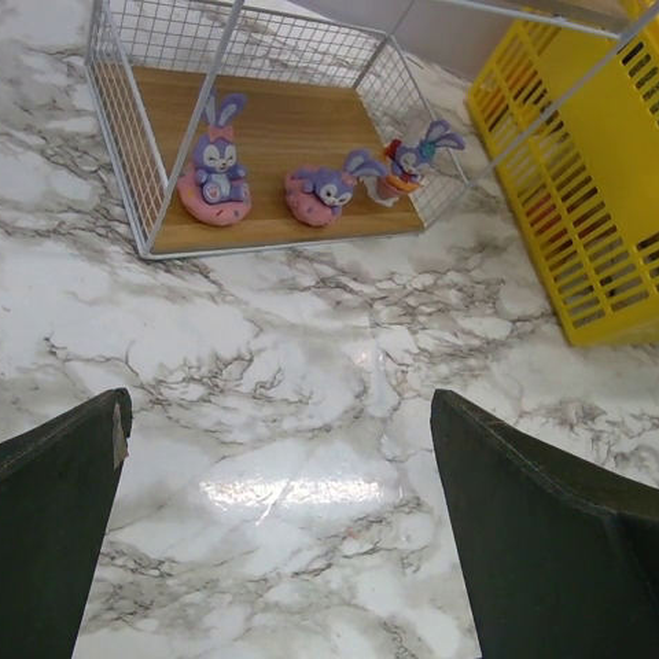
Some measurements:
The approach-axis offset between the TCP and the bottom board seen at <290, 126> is 41.3 cm.
